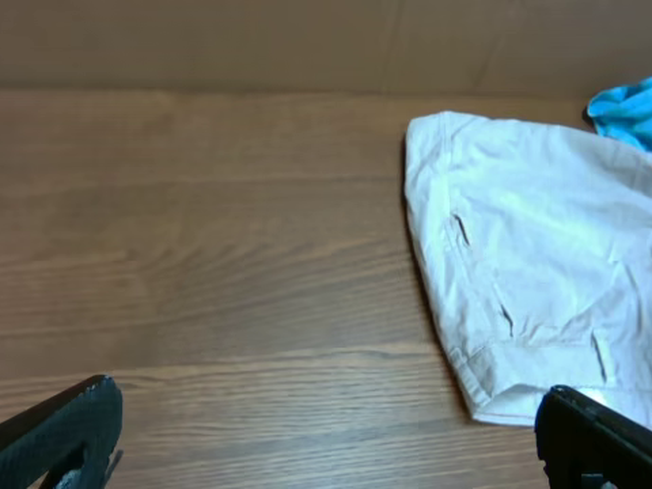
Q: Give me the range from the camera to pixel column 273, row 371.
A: 0.382 m.
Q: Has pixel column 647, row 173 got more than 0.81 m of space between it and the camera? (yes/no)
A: No.
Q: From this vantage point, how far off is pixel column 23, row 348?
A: 0.369 m.
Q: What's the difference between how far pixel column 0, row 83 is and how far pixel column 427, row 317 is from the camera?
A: 0.113 m.
